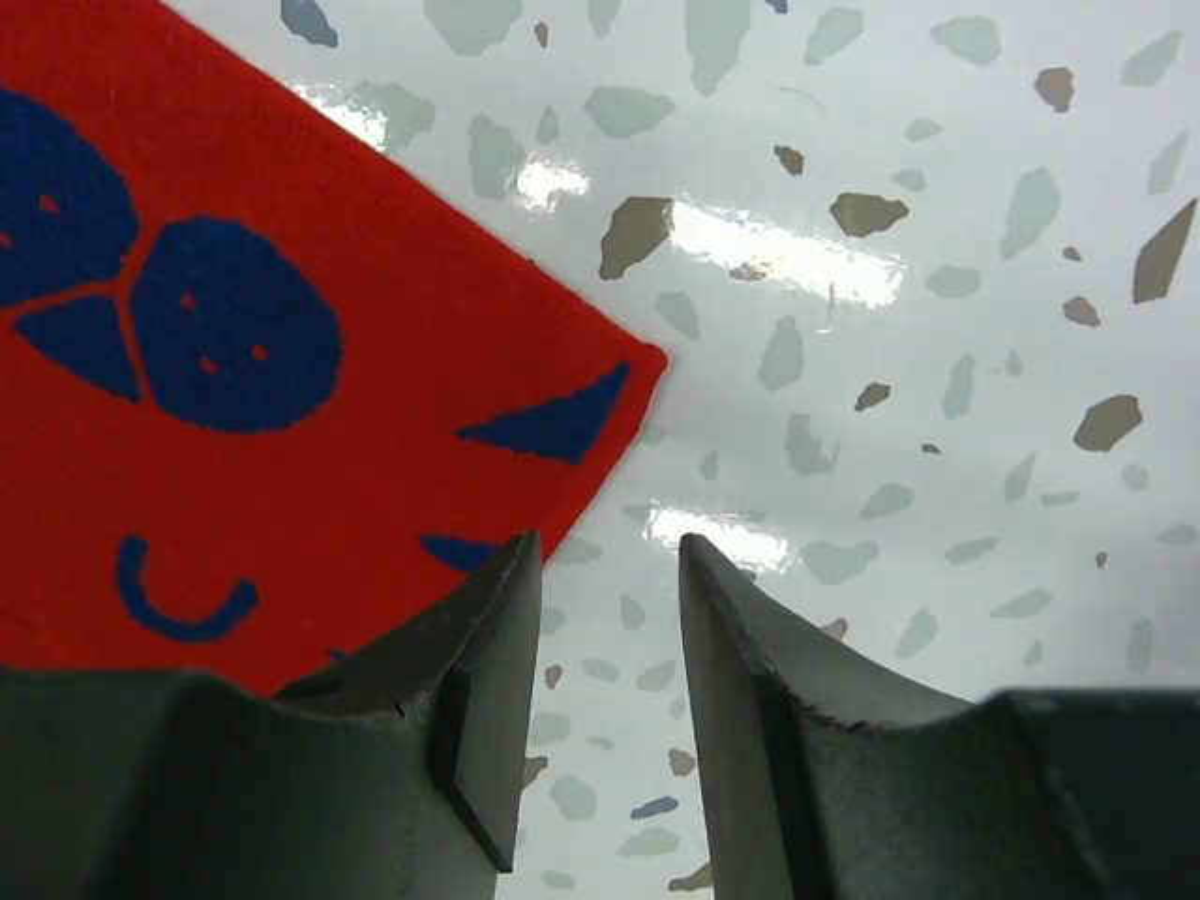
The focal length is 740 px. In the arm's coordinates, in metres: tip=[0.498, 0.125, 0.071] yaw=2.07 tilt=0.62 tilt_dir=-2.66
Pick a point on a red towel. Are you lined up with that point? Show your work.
Red towel: pixel (289, 392)
Going straight down, the gripper lands at: (606, 474)
Error right in the picture ~ -0.084 m
Error up in the picture ~ 0.023 m
Picture right, in the arm's axes = (cos(yaw), sin(yaw)) = (cos(2.07), sin(2.07)) = (-0.479, 0.878)
Picture up, in the arm's axes = (-sin(yaw), cos(yaw)) = (-0.878, -0.479)
Move = error right * picture right + error up * picture up = -0.084 * (-0.479, 0.878) + 0.023 * (-0.878, -0.479) = (0.020, -0.085) m
Target = tip + move = (0.498, 0.125) + (0.020, -0.085) = (0.518, 0.040) m
Distance to move = sqrt(0.020**2 + (-0.085)**2) = 0.087 m
Lined up (within 0.02 m)? 0.087 >= 0.02, so no
